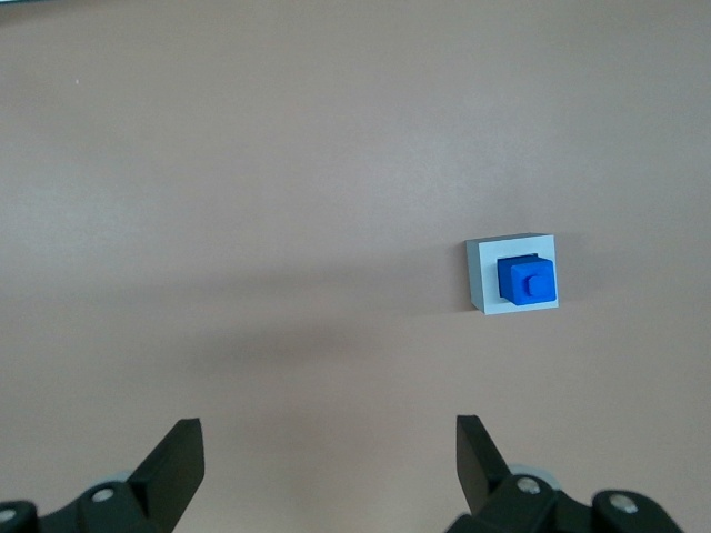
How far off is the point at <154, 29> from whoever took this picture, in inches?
22.8
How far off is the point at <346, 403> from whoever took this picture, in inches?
24.9
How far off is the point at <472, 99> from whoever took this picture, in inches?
22.6
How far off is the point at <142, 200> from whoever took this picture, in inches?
24.0
